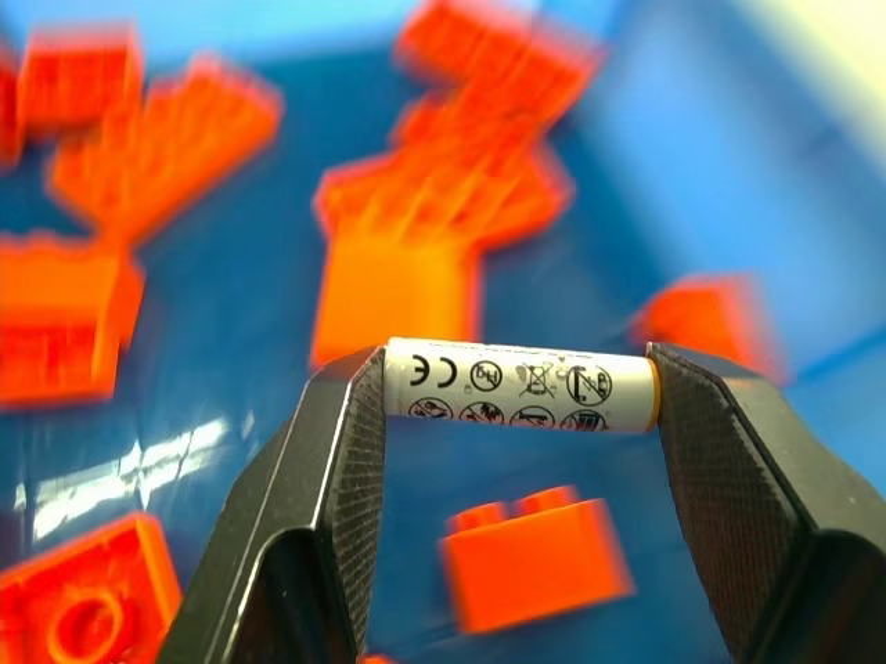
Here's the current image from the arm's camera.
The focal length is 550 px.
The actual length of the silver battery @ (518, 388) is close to 4.8 cm.
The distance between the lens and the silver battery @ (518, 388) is 9.4 cm.
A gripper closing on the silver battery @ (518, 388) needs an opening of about 1.3 cm.
